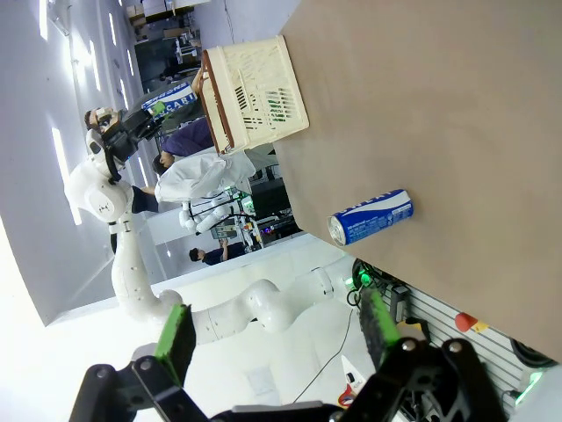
Prompt: gripper aperture needed for the can at (379, 213)?
Response: 2.0 inches

